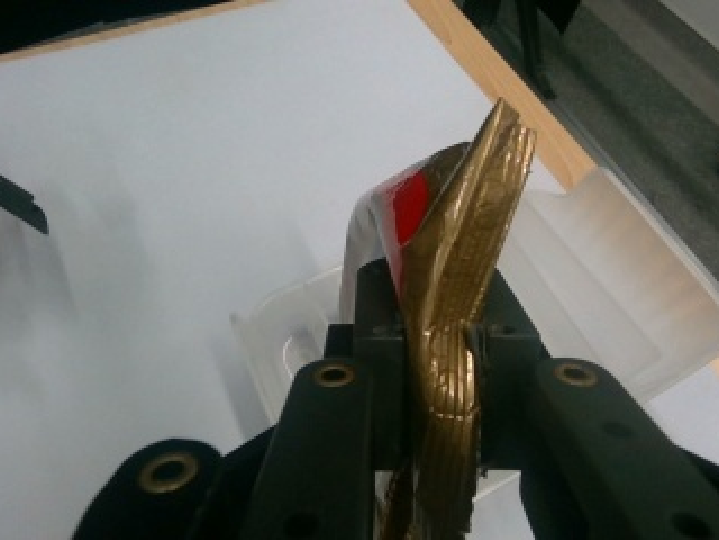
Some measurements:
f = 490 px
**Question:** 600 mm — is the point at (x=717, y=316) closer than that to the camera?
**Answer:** Yes.

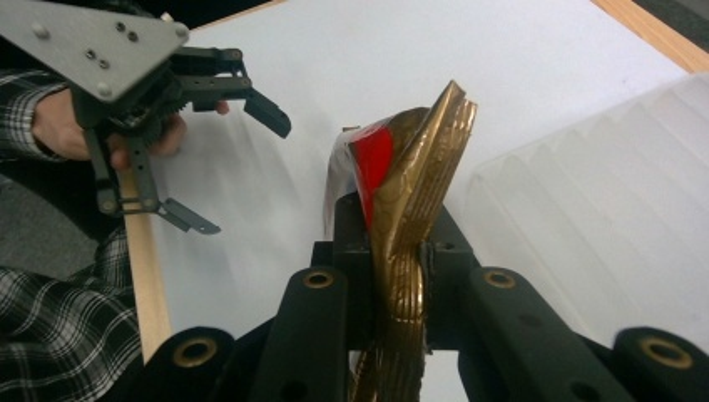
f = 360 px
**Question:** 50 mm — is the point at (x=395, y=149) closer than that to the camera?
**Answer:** No.

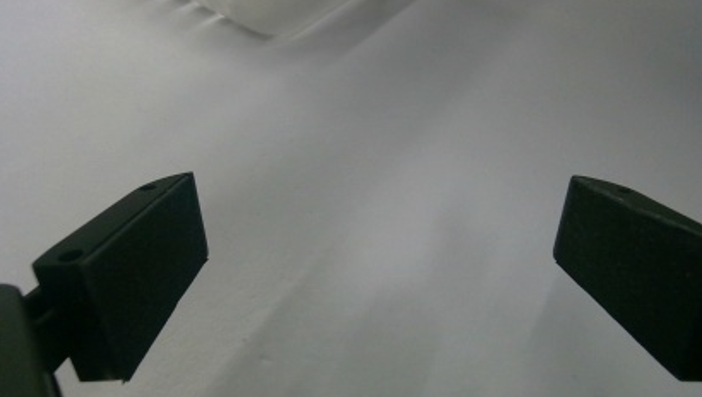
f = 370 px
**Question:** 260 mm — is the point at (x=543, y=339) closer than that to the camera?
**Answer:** Yes.

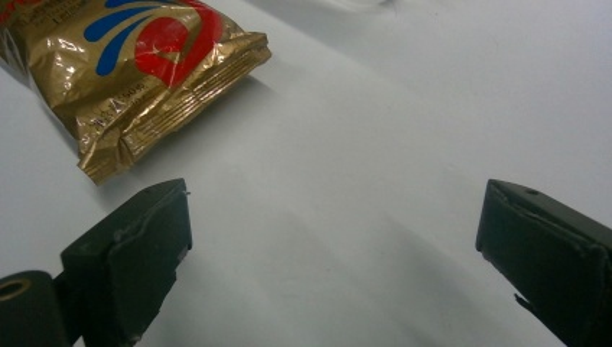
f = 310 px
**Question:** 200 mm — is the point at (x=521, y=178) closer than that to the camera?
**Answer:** Yes.

